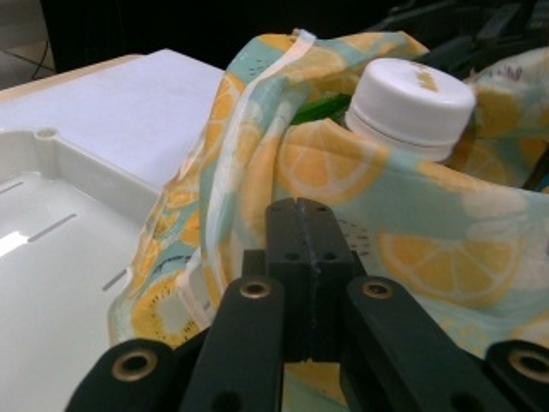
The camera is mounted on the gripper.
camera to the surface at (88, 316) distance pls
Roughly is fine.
20 cm
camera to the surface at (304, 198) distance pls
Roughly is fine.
11 cm
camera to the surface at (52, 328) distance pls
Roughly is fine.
19 cm
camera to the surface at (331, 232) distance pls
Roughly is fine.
9 cm
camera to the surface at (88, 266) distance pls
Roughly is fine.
22 cm
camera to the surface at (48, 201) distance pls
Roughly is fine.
26 cm
